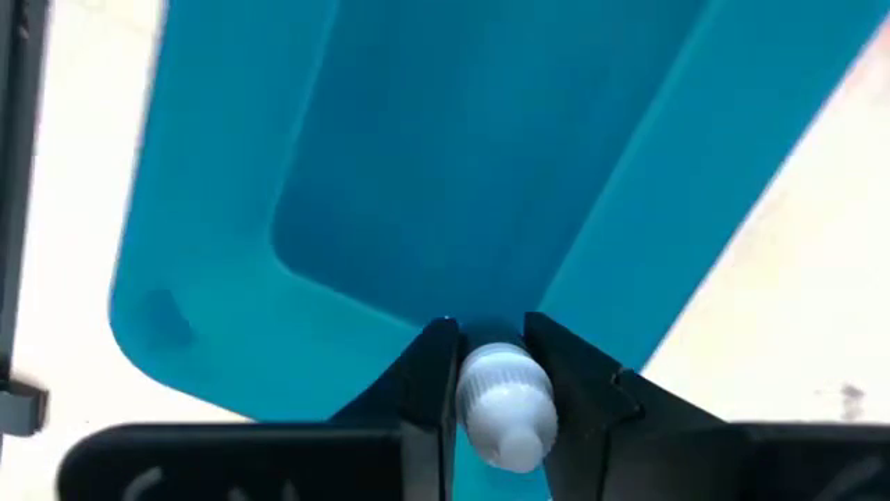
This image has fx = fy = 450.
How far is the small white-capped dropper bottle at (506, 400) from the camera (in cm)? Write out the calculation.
True size ~ 2.2 cm
Edges: (506, 343), (506, 469)
Size in pixels = 469 - 343 = 126 px
Depth = focal length * true size / size in pixels = 450 * 2.2 / 126 = 7.9 cm
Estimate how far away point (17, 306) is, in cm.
20.2
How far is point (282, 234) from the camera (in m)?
0.178
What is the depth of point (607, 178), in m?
0.160
